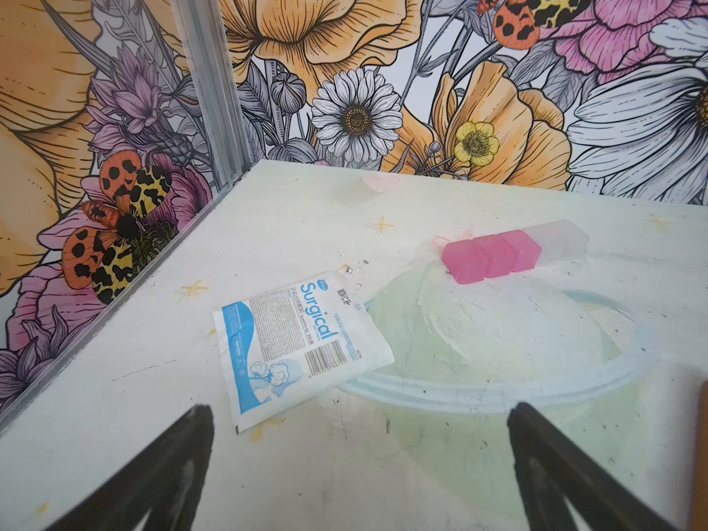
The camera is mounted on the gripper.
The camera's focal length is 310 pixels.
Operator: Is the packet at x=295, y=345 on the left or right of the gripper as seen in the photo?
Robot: Left.
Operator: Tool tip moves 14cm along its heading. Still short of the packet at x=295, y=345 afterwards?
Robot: Nope.
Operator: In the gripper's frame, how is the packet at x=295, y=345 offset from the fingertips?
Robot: Left 4.9cm, then down 7.0cm, then forward 10.7cm.
